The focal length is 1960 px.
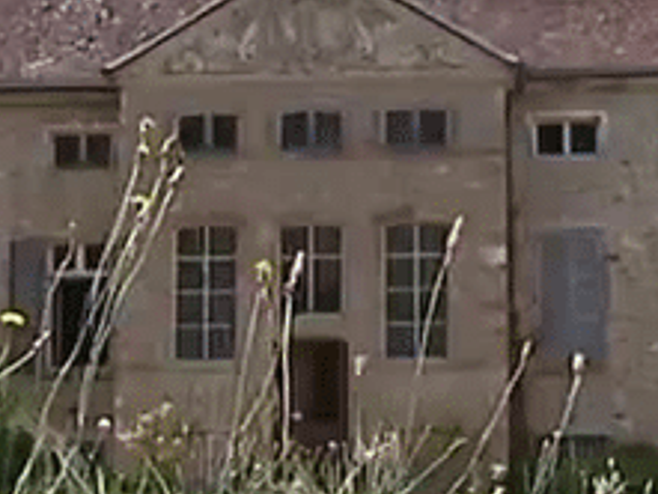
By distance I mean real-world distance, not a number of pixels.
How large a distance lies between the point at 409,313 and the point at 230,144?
329 cm

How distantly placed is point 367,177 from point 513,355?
3071mm

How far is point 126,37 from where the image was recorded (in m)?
28.1

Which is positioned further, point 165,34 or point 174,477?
point 165,34

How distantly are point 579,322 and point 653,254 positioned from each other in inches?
53.1

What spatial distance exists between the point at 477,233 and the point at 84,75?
6004mm

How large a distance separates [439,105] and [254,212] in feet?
9.33

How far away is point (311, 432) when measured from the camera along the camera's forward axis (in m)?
26.8

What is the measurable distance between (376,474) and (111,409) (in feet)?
72.2

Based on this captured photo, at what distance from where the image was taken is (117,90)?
89.6 feet

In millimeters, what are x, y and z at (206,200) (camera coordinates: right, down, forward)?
(-1630, -619, 26314)

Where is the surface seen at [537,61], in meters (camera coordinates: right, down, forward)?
(2.85, -2.54, 26.70)

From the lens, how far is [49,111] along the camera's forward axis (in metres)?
27.6

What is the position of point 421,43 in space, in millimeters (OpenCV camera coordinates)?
(1225, -2706, 25956)

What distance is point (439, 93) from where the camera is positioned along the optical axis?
25982 mm

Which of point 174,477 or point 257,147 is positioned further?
point 257,147

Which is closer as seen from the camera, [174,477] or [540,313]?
[174,477]

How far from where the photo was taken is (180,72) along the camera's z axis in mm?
26326

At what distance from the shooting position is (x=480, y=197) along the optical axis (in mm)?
25938

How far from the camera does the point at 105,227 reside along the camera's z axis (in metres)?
27.5

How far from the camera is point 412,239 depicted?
1025 inches
